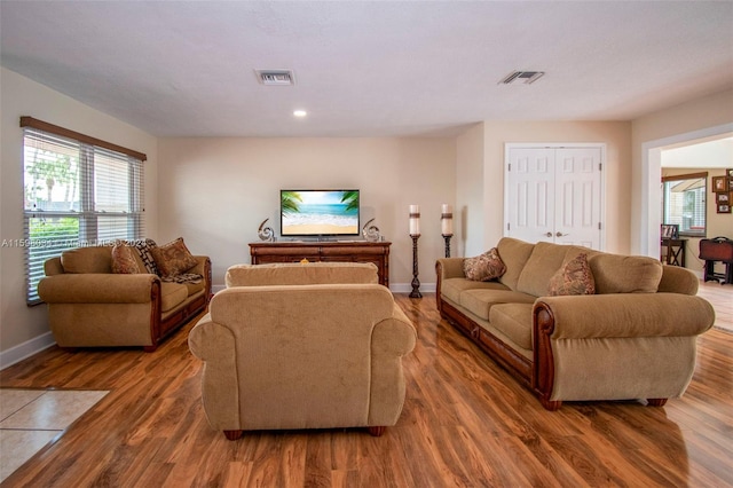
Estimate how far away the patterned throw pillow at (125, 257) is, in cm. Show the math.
Opposite edges: (125, 241), (125, 274)
Real size: about 30.0 cm
Apparent size = 274 - 241 = 33 px
Focal length: about 390 px
Depth = focal length * real size / apparent size = 390 * 30.0 / 33 = 354.5 cm
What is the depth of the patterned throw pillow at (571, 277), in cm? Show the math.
Opposite edges: (548, 286), (595, 286)
Real size: about 31.8 cm
Apparent size = 595 - 548 = 47 px
Depth = focal length * real size / apparent size = 390 * 31.8 / 47 = 263.9 cm
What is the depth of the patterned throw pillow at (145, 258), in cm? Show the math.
Opposite edges: (145, 238), (149, 273)
Real size: about 37.8 cm
Apparent size = sqrt((149 - 145)^2 + (273 - 238)^2) = 35 px
Depth = focal length * real size / apparent size = 390 * 37.8 / 35 = 421.2 cm
